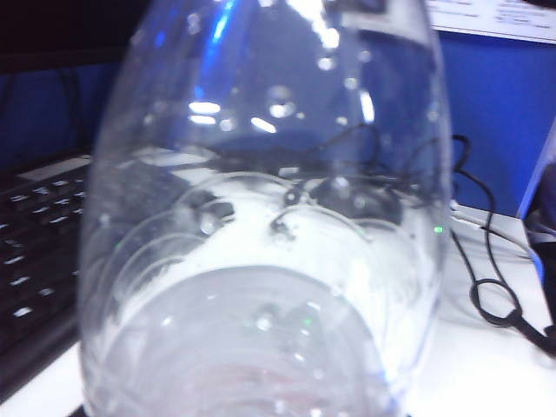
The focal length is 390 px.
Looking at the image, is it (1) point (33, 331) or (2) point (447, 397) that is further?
(2) point (447, 397)

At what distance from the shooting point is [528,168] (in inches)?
21.62

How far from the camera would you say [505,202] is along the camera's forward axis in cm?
57.8

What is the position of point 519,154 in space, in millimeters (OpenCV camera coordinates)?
(322, -76, 546)

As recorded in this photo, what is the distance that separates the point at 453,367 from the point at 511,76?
38.2 cm

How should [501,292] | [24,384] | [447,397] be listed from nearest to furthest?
[24,384]
[447,397]
[501,292]

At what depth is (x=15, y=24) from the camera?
0.288m

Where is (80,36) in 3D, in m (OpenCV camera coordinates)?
(-0.179, -0.151, 0.346)

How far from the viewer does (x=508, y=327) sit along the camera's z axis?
396 millimetres

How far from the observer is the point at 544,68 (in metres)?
0.497

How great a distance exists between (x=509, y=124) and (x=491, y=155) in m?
0.047

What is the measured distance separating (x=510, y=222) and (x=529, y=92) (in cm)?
17.9

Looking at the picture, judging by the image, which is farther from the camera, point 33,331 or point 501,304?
point 501,304

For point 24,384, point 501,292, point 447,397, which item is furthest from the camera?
point 501,292

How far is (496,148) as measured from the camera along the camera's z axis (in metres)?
0.552

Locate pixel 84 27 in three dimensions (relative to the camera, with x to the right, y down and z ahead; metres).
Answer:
(-0.176, -0.160, 0.348)

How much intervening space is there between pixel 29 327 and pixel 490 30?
0.573m

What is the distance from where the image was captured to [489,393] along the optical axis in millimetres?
322

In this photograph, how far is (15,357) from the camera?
0.205m

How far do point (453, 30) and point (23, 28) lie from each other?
0.480 m

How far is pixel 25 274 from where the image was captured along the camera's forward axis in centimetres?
24.1

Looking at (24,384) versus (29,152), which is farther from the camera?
(29,152)

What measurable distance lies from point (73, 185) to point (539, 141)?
56.1cm
